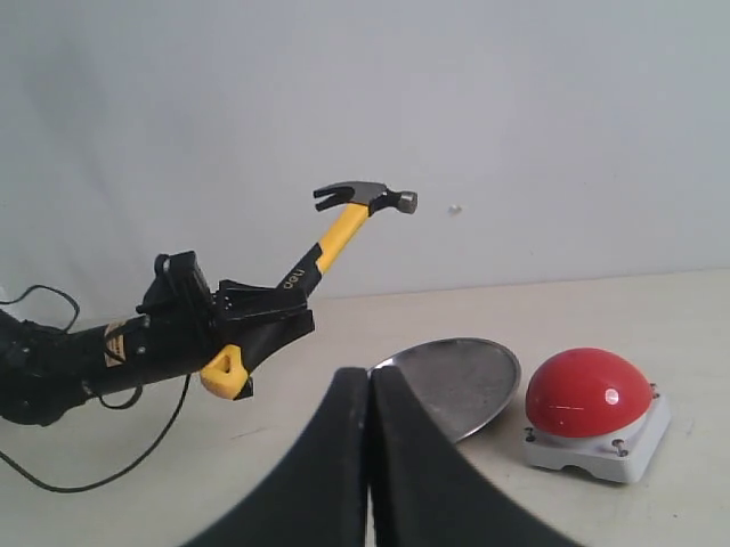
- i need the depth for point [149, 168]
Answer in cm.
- The depth at point [149, 168] is 104.2 centimetres.
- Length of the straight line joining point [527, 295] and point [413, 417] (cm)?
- Measured point to point, point [527, 295] and point [413, 417] are 68.5 centimetres apart.
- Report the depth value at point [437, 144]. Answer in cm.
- Point [437, 144] has a depth from the camera of 76.0 centimetres.
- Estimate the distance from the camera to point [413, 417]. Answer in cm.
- Looking through the camera, point [413, 417] is about 9.3 centimetres away.
